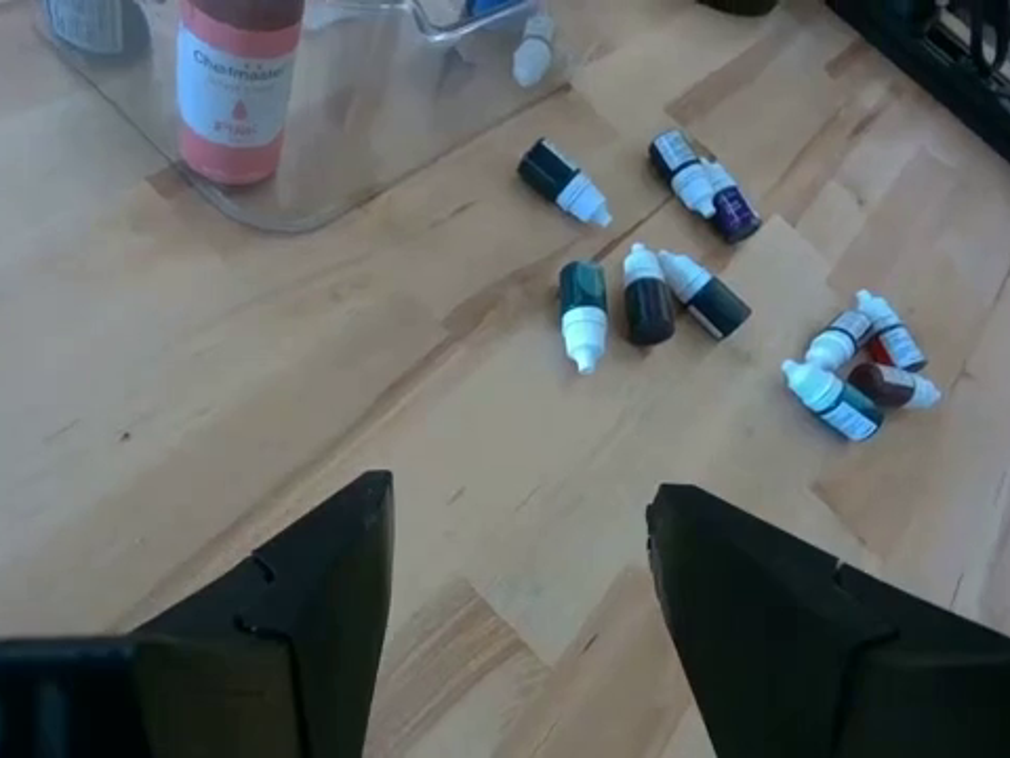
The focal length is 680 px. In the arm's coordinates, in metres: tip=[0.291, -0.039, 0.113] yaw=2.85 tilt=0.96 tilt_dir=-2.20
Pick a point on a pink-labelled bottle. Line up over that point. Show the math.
Pink-labelled bottle: at (234, 108)
Spot straight below the gripper: (338, 629)
Gap right in the picture ≈ -0.061 m
Gap up in the picture ≈ 0.151 m
Picture right, in the arm's axes = (cos(yaw), sin(yaw)) = (cos(2.85), sin(2.85)) = (-0.958, 0.287)
Picture up, in the arm's axes = (-sin(yaw), cos(yaw)) = (-0.287, -0.958)
Move = gap right × picture right + gap up × picture up = -0.061 × (-0.958, 0.287) + 0.151 × (-0.287, -0.958) = (0.015, -0.162) m
New position = tip + move = (0.291, -0.039) + (0.015, -0.162) = (0.306, -0.201) m
Length of the move = √(0.015² + (-0.162)²) = 0.163 m
Lined up before the move (within 0.02 m)? 0.163 ≥ 0.02, so no
